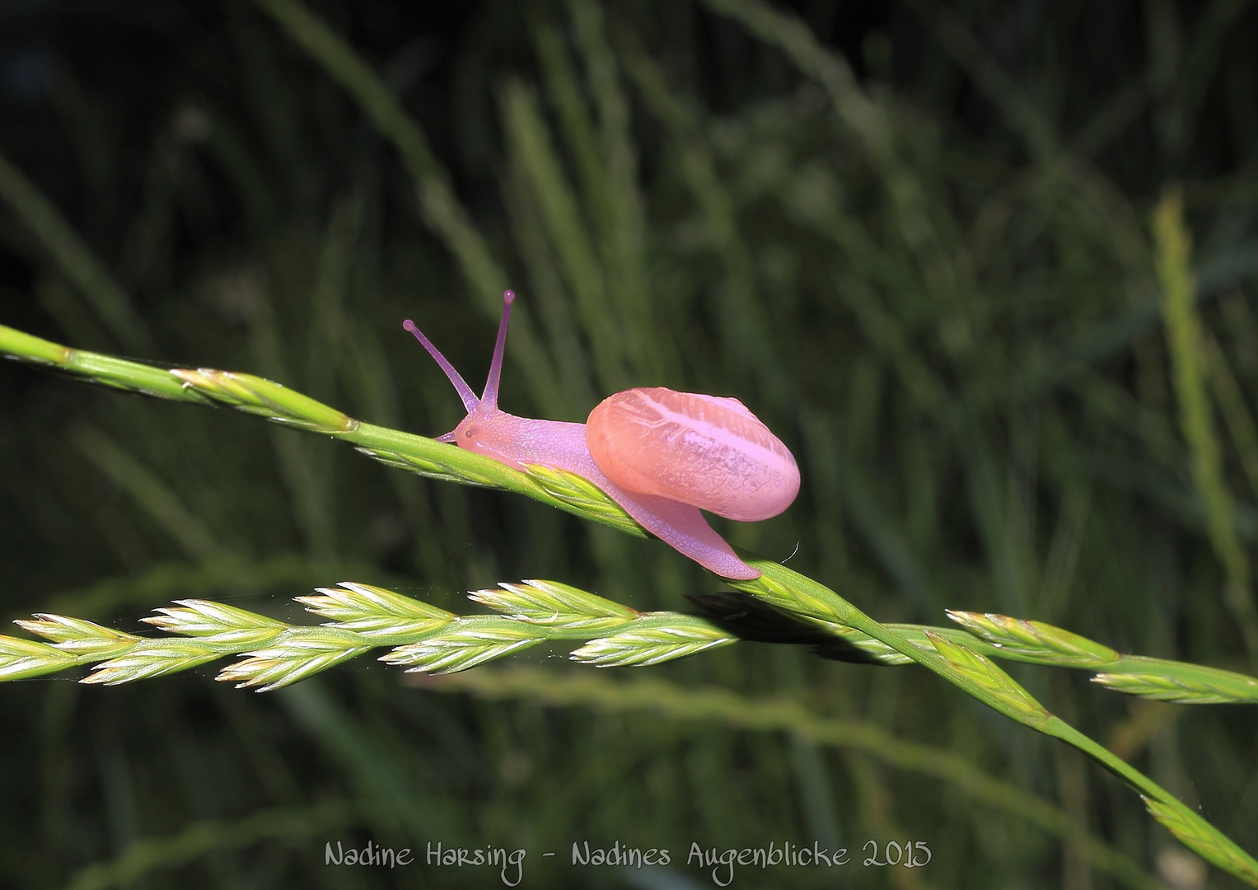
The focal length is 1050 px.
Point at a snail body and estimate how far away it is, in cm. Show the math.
Location: (642, 457)
Endpoints: (404, 325), (789, 503)
Span in pixels = sqrt((789 - 404)^2 + (503 - 325)^2) = 424 px
Actual span ≈ 2.5 cm
Depth = focal length * actual span / span in pixels = 1050 * 2.5 / 424 = 6.2 cm
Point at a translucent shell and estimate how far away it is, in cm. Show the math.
Location: (694, 452)
Endpoints: (590, 419), (797, 484)
Span in pixels = sqrt((797 - 590)^2 + (484 - 419)^2) = 217 px
Actual span ≈ 1.3 cm
Depth = focal length * actual span / span in pixels = 1050 * 1.3 / 217 = 6.3 cm
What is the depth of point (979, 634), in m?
0.054
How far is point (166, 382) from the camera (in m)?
0.041
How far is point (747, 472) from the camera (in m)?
0.062
